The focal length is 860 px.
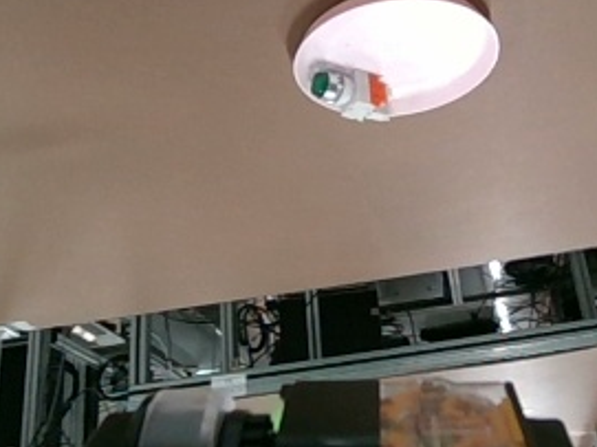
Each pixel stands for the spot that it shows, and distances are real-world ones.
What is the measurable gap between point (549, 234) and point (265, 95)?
58.5 cm

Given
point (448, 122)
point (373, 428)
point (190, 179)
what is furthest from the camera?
point (190, 179)

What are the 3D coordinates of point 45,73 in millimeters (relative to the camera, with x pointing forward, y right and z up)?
(774, -223, 134)

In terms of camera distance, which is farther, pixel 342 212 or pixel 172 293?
pixel 172 293

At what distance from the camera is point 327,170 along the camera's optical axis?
990mm

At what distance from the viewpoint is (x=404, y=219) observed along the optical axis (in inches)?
44.84

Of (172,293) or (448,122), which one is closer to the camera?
(448,122)

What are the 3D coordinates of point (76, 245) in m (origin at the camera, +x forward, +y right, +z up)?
(1.132, -0.282, -0.026)

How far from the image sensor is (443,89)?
80.3 cm

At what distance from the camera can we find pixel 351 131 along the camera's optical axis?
0.90m

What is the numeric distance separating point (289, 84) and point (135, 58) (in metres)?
0.14

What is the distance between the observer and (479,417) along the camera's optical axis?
143 millimetres

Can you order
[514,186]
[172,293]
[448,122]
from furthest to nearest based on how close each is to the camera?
[172,293], [514,186], [448,122]

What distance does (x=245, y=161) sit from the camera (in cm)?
95.2

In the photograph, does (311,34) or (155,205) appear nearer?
(311,34)

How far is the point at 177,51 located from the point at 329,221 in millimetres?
429

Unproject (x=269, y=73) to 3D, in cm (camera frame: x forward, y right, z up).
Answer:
(79.5, -2.6, 14.0)

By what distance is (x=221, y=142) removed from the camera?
0.91 m

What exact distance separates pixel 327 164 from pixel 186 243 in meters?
0.27

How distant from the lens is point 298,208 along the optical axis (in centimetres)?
107.6

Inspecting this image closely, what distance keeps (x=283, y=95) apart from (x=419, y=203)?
0.33 metres

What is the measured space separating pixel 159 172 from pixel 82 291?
392 mm

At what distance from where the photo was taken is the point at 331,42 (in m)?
0.74
